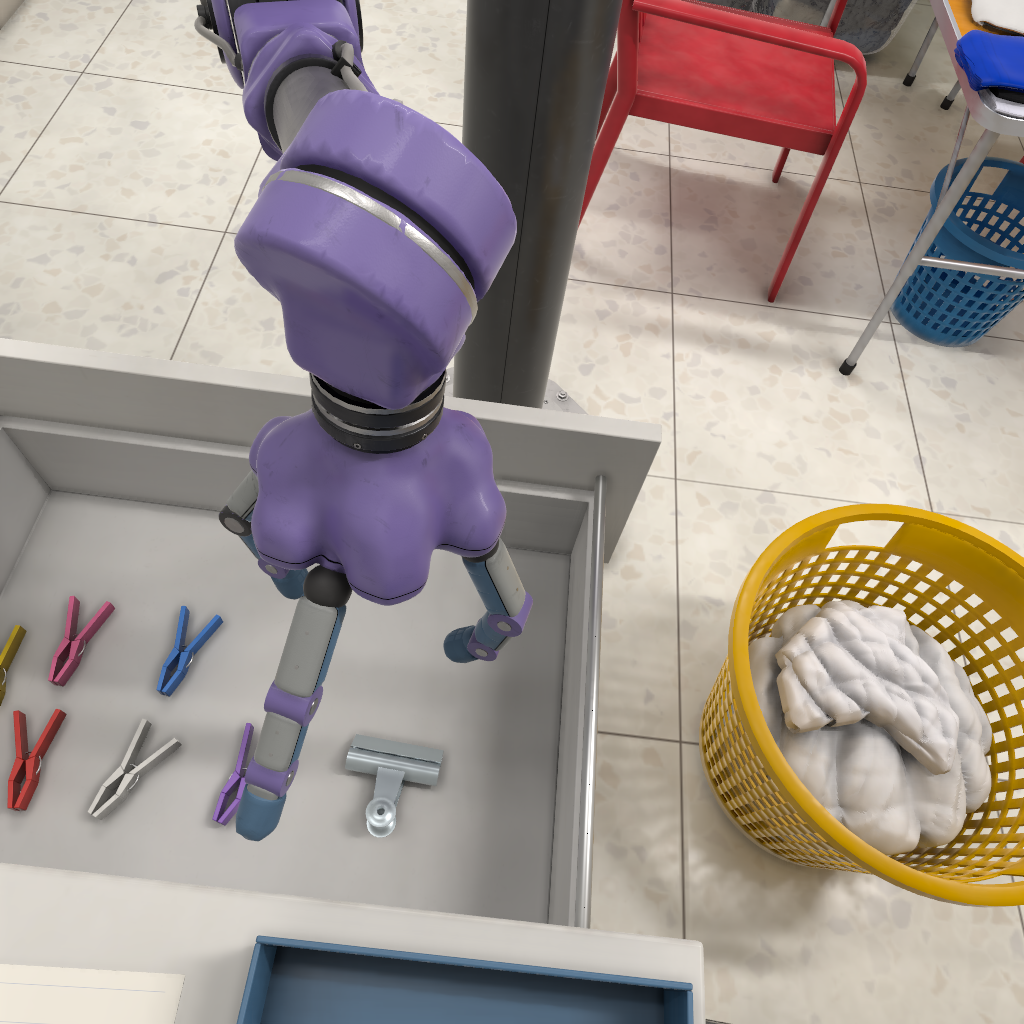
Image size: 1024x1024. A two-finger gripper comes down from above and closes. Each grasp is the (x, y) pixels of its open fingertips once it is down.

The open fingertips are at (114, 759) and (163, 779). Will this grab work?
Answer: Yes

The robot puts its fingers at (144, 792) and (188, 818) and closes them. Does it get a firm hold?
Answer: No

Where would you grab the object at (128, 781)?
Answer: [[111, 761], [153, 787]]

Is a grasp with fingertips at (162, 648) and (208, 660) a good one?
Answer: Yes

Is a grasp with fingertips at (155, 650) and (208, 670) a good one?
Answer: Yes

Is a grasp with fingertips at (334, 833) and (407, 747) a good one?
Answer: No

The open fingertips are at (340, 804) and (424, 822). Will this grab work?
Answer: Yes

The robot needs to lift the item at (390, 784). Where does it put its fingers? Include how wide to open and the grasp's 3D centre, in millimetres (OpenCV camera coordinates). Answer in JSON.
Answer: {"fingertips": [[359, 793], [457, 764]], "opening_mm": 80, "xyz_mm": [-83, 215, 621]}

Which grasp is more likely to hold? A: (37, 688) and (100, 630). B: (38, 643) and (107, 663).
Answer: B

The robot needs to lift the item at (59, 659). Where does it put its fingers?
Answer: [[54, 640], [101, 647]]

